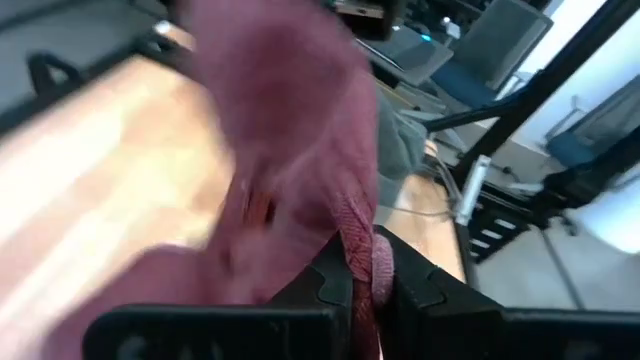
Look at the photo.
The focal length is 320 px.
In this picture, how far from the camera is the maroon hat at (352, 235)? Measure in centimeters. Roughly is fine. 8 centimeters
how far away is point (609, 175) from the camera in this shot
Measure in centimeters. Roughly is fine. 65 centimeters
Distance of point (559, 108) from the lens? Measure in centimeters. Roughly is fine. 259 centimeters
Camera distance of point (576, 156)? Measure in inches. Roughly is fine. 97 inches
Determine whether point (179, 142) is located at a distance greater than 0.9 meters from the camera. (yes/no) no
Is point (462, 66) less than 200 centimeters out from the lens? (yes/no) no
